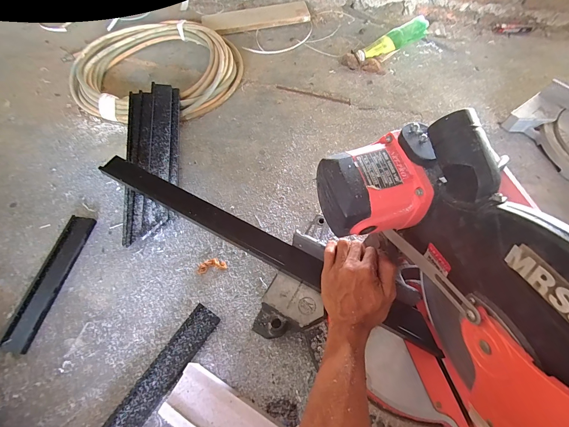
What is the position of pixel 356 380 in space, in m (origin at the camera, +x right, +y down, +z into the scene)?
(0.081, 0.187, 0.320)

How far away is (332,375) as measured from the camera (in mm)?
322

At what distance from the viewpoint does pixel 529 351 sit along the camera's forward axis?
0.783ft

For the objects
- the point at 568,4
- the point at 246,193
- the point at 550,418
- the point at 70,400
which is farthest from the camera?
the point at 568,4

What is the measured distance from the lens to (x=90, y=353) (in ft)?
1.589

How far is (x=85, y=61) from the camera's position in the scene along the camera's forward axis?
80.0 cm

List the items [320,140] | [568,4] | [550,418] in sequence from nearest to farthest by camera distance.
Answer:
[550,418] → [320,140] → [568,4]

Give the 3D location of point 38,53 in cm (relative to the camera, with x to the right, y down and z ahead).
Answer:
(-76.5, -49.8, 89.0)

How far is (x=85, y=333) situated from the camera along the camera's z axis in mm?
505

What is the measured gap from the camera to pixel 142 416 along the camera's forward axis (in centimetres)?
43.5

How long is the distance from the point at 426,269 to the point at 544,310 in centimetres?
11.8

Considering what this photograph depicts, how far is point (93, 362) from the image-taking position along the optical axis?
478 mm

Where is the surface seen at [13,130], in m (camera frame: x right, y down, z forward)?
(-0.695, -0.212, 0.734)

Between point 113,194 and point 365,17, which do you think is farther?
point 365,17

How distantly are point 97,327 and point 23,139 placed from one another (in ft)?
1.803

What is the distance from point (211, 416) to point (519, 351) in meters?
0.390

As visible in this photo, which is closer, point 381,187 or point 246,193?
point 381,187

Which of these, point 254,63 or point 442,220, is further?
point 254,63

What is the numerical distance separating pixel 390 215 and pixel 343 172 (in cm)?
7.2

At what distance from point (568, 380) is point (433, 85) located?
778mm

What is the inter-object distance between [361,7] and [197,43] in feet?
1.853

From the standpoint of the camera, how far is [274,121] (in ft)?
2.432

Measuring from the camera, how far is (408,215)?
1.069ft
